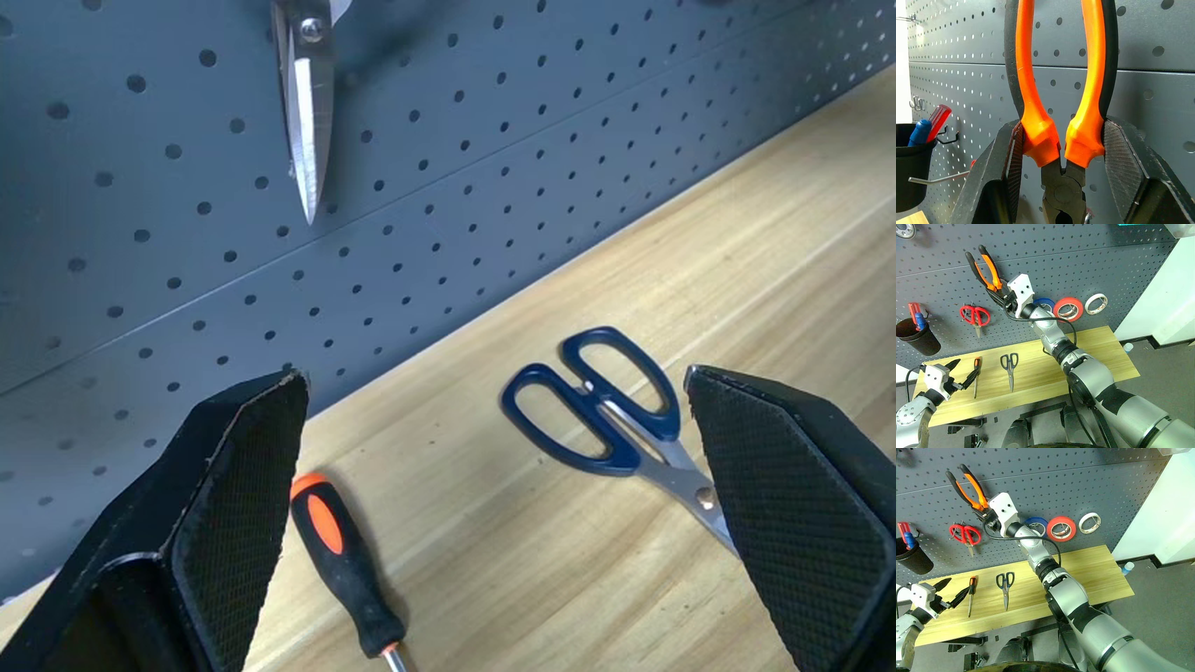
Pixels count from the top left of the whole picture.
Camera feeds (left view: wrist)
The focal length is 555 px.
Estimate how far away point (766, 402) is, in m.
0.078
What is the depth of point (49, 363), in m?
0.218
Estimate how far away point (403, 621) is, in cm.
23.8
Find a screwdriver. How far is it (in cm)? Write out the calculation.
Pixel: (344, 562)
Edges: (328, 588), (375, 563)
Span in the image = √((375 - 328)² + (588 - 563)²) = 53 px
Physical span ≈ 2.2 cm
Depth = focal length × physical span / span in the image = 555 × 2.2 / 53 = 23.0 cm
